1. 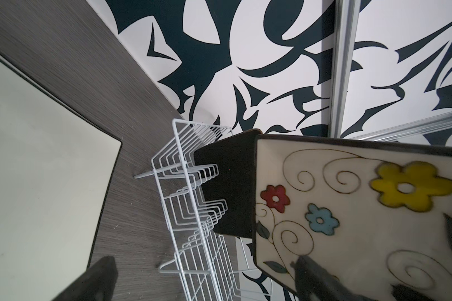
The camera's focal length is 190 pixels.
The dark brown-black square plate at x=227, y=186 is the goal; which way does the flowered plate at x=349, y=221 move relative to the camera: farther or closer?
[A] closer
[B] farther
B
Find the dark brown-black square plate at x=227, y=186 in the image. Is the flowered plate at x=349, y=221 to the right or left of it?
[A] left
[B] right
B
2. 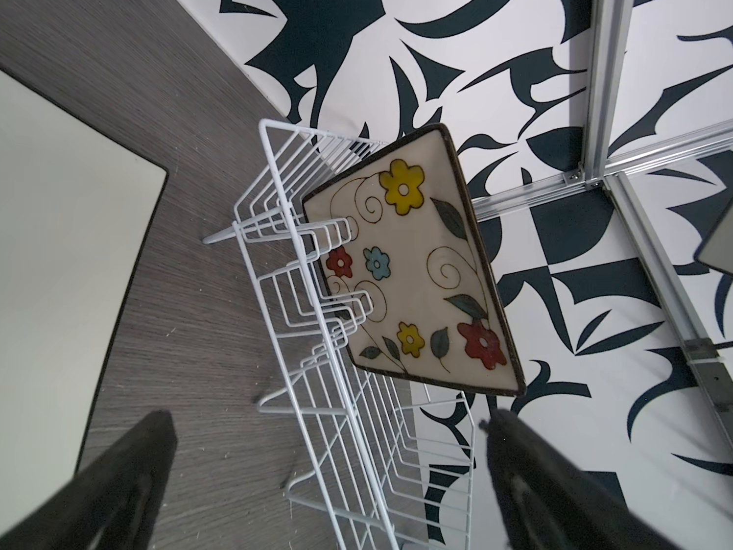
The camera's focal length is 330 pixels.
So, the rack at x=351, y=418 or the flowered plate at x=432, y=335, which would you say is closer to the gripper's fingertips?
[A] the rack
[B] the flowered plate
A
